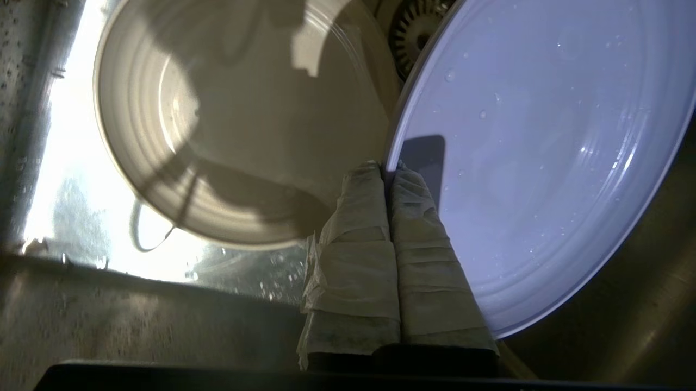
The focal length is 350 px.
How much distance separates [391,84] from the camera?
28.5 cm

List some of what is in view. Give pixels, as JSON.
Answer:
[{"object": "cream plate", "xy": [234, 136]}, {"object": "round drain strainer", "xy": [416, 27]}, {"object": "pale lavender plate", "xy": [544, 163]}]
